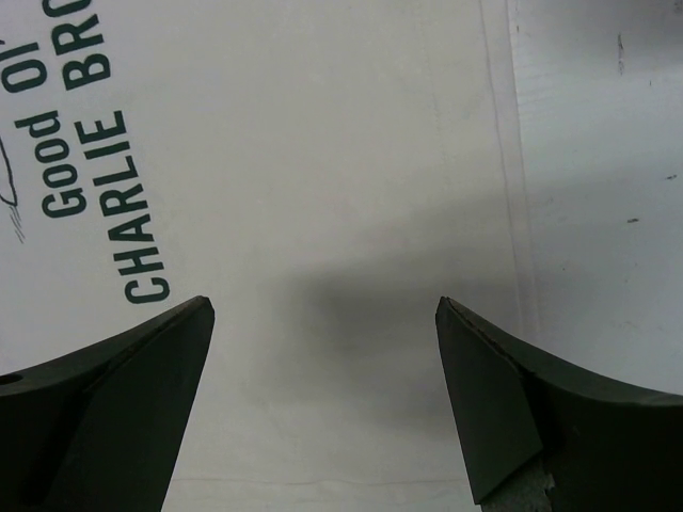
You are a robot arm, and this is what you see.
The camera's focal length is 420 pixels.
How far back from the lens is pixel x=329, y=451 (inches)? 9.2in
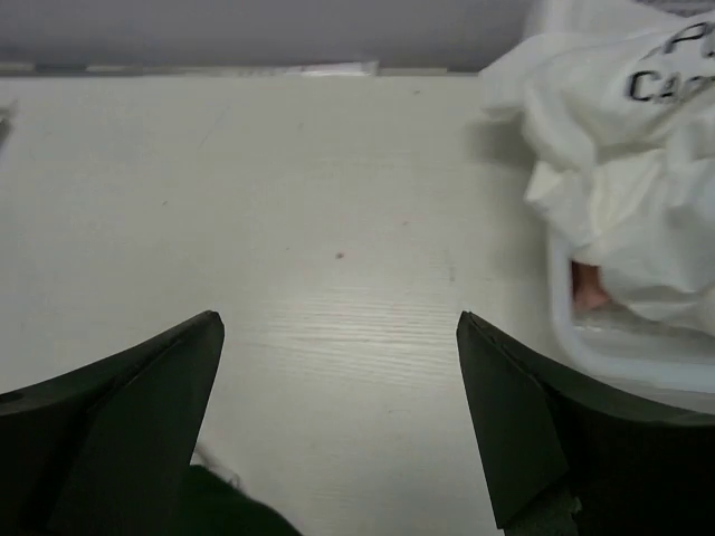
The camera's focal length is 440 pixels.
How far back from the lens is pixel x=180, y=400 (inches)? 4.5in
